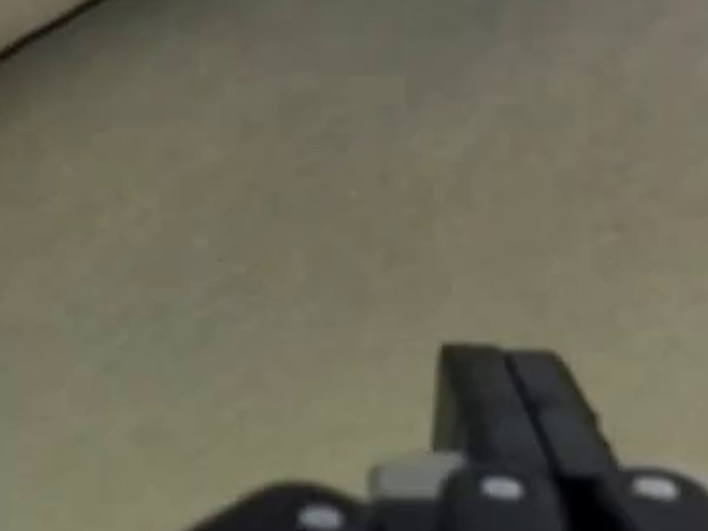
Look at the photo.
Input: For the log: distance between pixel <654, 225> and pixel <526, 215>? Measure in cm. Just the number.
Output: 5.1
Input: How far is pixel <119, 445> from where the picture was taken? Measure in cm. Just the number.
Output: 57.3
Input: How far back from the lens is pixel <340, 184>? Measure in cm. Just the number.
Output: 57.8
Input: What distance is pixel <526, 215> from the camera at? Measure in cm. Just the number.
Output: 55.0
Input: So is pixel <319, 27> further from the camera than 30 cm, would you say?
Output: Yes.
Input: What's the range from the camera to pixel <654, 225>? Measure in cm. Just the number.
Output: 53.5
